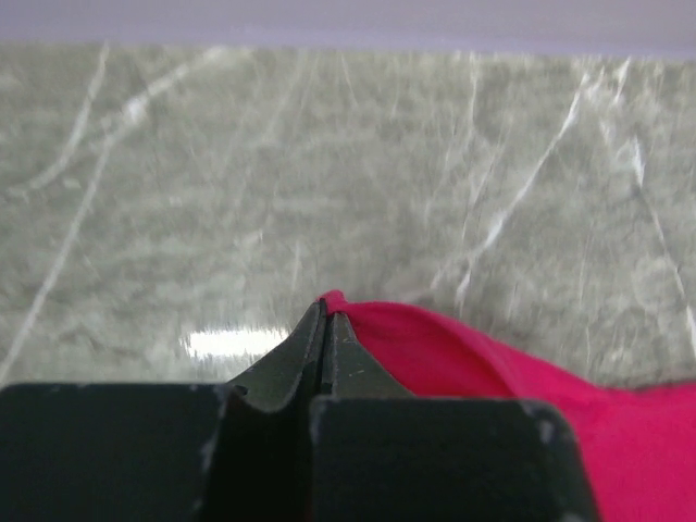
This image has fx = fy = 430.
depth to pixel (173, 200): 24.0 cm.
range to pixel (623, 46): 27.7 cm.
distance camera to pixel (481, 132): 26.2 cm.
pixel (530, 119) camera range: 26.6 cm.
